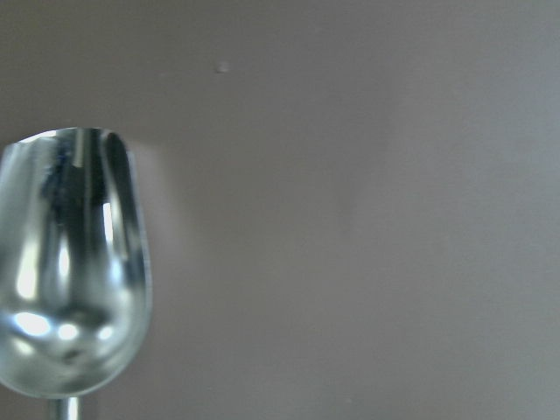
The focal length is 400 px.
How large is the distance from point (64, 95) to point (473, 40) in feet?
0.796

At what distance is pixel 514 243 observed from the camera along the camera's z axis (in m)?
0.258

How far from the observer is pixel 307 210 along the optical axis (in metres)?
0.253

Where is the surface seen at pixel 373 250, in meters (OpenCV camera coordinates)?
(0.059, 0.027, 0.258)

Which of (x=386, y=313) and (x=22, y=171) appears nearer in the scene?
(x=22, y=171)

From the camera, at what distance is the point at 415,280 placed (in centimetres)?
26.2

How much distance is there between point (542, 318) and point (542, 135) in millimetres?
120

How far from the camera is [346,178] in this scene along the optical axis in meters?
0.249

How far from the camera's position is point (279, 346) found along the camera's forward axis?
270mm

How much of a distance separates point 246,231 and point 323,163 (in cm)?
6.4

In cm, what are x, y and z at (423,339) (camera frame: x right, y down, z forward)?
(9.4, 8.7, 26.9)

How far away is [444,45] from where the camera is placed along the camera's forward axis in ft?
0.774

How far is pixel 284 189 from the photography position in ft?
0.822

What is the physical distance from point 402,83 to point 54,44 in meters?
0.205

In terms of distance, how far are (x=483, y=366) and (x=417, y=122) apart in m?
0.170

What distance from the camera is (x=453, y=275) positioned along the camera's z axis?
0.261 meters

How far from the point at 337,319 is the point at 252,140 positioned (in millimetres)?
129

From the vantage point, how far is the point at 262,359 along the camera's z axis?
0.890ft

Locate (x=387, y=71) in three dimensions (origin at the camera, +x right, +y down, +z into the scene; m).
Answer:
(0.063, -0.081, 0.239)

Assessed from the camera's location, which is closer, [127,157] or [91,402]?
[127,157]
